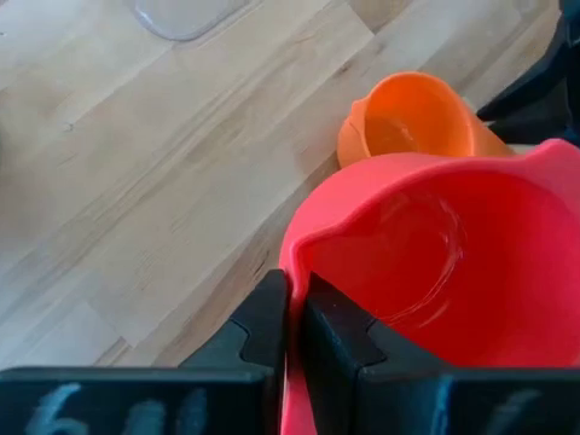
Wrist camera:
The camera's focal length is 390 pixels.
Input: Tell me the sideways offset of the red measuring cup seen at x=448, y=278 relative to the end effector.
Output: right 5.8 centimeters
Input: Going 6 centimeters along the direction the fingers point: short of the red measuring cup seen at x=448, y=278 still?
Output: no
